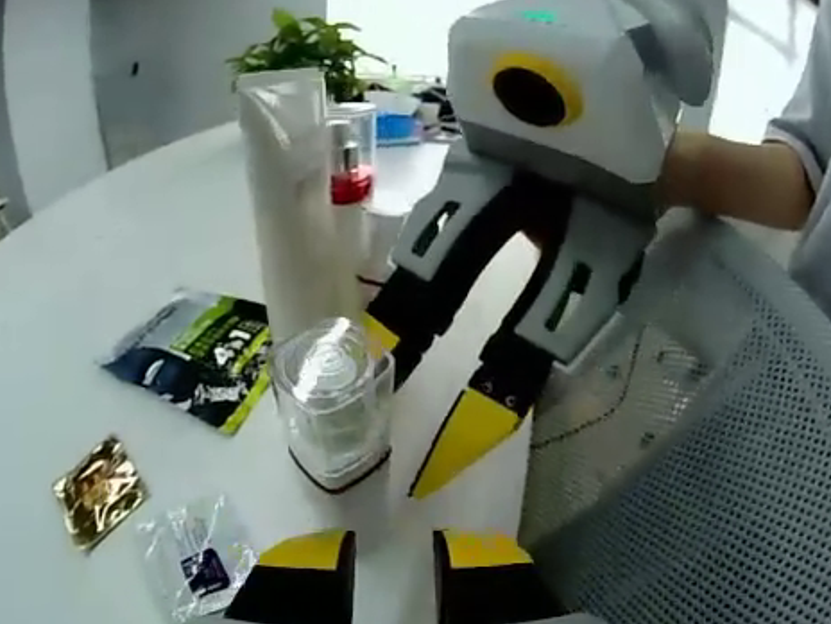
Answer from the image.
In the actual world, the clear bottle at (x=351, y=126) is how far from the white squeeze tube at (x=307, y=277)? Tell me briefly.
Straight line: 7.9 cm.
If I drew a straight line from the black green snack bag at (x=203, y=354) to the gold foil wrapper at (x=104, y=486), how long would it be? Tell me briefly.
I get 12.2 cm.
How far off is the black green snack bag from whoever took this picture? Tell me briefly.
Depth: 26.1 cm.
